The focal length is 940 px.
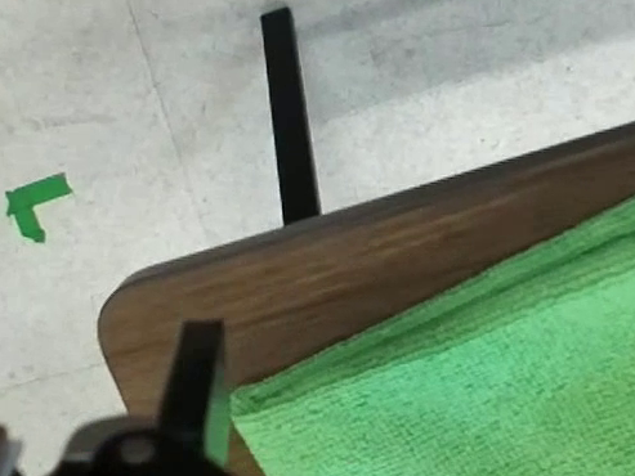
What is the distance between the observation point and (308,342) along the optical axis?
27.8cm

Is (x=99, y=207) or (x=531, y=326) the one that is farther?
(x=99, y=207)

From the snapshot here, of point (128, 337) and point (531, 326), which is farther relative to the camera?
point (128, 337)

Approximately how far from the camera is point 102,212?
0.997 metres

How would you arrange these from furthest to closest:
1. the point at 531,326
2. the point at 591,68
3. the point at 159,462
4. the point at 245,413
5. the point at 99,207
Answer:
the point at 99,207 → the point at 591,68 → the point at 245,413 → the point at 531,326 → the point at 159,462

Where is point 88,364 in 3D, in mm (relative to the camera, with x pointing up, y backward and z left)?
(-141, -1049, 254)

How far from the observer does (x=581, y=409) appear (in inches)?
10.32

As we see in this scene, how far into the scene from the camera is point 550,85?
90.5cm

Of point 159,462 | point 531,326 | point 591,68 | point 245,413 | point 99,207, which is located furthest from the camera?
point 99,207

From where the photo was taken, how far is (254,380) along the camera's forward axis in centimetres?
28.3

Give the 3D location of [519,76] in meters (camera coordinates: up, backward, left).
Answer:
(0.155, -0.909, -0.195)

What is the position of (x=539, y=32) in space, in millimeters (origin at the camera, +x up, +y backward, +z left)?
(195, -898, -211)

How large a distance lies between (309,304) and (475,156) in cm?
68.3

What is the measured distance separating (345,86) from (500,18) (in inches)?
6.37

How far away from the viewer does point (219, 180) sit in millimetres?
975

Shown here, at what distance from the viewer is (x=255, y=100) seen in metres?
0.952

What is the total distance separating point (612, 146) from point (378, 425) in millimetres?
101

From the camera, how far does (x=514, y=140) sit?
921mm

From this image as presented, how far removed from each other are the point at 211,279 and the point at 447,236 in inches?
2.75

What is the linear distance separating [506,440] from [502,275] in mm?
48

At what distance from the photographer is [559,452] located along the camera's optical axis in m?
0.266

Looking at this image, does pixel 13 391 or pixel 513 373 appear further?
pixel 13 391

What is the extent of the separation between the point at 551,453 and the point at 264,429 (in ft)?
0.270
